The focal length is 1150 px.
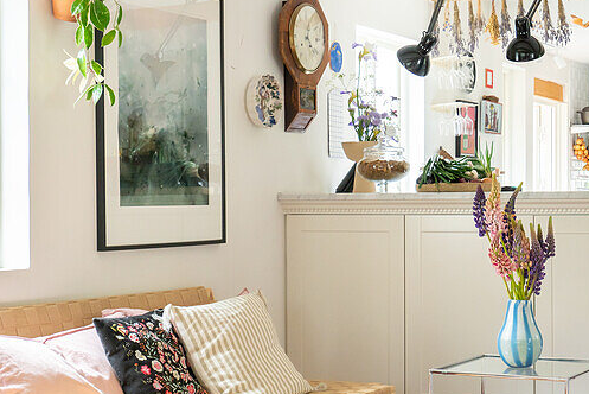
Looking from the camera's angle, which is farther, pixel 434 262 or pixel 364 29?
pixel 364 29

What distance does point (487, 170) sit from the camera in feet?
18.5

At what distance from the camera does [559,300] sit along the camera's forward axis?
197 inches

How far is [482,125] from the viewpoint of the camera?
7876mm

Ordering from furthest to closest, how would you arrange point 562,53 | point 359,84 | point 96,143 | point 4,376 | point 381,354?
point 562,53 > point 359,84 > point 381,354 > point 96,143 > point 4,376

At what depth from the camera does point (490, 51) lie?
26.6 feet

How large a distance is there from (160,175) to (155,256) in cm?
35

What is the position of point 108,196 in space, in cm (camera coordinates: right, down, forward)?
(-73, 0, 465)

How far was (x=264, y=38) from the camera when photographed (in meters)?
5.68

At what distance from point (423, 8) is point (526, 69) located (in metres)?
1.77

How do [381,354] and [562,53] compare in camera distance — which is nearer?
[381,354]

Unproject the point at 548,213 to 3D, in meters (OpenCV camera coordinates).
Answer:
(1.12, 0.07, 5.01)

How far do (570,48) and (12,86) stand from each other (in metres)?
6.07

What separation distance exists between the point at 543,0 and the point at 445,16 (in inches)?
19.6

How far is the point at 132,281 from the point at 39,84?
0.93 meters

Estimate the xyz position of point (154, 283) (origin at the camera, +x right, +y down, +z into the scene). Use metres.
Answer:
(-0.59, 0.37, 4.94)

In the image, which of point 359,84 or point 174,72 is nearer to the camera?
point 174,72

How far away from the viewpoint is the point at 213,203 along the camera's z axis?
5.27 meters

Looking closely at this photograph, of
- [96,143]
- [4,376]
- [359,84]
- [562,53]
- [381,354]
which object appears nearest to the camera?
[4,376]

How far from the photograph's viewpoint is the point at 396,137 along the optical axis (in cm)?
660

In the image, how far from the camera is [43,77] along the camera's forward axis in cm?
436

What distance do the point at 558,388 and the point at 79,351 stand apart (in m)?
2.13

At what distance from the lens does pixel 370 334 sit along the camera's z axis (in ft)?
18.2
